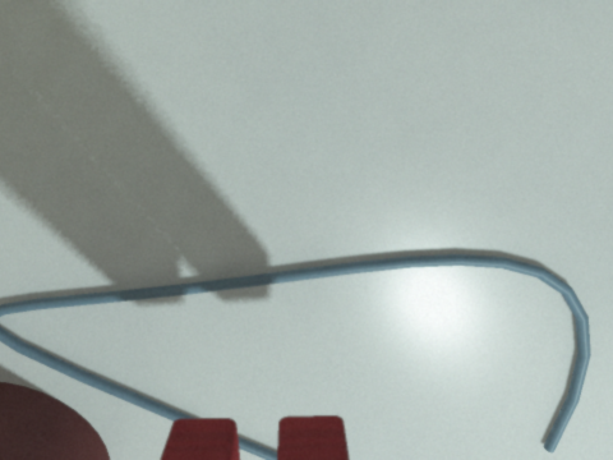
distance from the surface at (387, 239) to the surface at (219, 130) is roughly 5cm
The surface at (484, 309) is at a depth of 12cm.
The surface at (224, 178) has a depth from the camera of 10cm.
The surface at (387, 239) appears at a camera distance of 11cm.
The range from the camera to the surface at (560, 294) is 12cm.
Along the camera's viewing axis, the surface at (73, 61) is 9cm out.
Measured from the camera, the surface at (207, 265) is 11cm away.
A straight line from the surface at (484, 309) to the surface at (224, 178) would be 8cm long.
